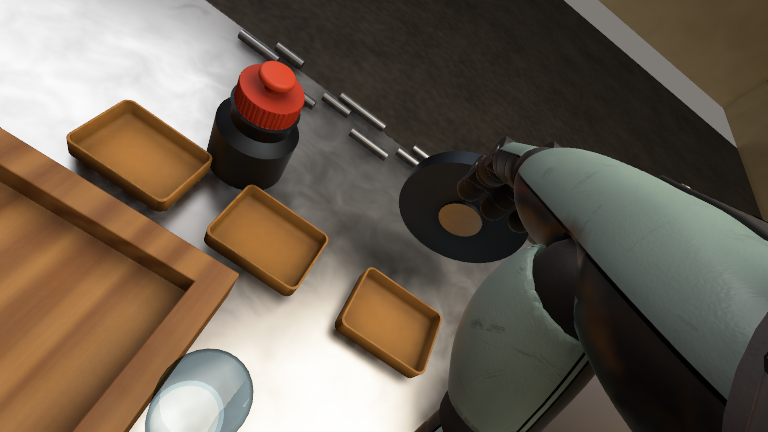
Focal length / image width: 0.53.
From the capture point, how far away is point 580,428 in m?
0.430

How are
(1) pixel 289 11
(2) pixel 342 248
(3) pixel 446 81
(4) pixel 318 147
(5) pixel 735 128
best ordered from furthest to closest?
(5) pixel 735 128 > (3) pixel 446 81 > (1) pixel 289 11 > (4) pixel 318 147 > (2) pixel 342 248

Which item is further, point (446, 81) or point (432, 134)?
point (446, 81)

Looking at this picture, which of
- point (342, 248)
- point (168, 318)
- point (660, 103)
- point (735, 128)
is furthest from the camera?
point (735, 128)

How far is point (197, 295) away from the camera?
15.19 inches

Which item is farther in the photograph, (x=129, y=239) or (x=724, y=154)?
(x=724, y=154)

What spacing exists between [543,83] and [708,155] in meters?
2.438

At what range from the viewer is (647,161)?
139.11 inches

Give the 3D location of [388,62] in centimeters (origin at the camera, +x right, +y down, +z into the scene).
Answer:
(2.6, -89.6, 243.5)

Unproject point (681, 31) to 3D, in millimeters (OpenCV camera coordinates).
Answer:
(3797, -2355, 5324)

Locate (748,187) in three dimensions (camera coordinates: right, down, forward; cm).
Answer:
(393.0, -30.7, 449.8)

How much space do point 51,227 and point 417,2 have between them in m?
3.070

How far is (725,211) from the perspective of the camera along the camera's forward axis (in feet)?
0.242

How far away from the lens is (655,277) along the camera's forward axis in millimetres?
63

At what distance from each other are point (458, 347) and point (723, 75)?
721.1cm

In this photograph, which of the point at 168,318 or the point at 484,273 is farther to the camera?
the point at 484,273

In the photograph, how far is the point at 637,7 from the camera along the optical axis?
17.479ft

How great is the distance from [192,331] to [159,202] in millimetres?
158

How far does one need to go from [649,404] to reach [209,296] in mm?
391

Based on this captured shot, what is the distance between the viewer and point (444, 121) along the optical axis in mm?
2406

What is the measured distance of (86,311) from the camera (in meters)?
0.369

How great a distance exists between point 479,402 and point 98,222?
399mm

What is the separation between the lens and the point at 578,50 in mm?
4102
